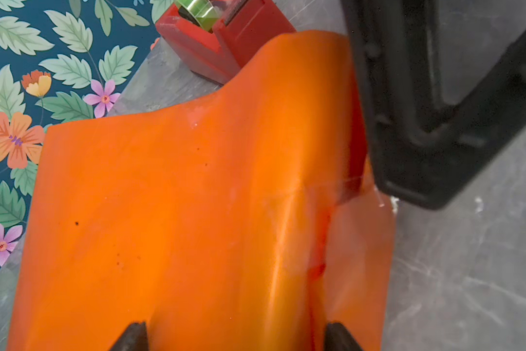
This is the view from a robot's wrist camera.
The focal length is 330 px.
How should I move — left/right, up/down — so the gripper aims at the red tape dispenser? left: 19 millimeters / up: 56 millimeters
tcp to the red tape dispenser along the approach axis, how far around 195 millimeters
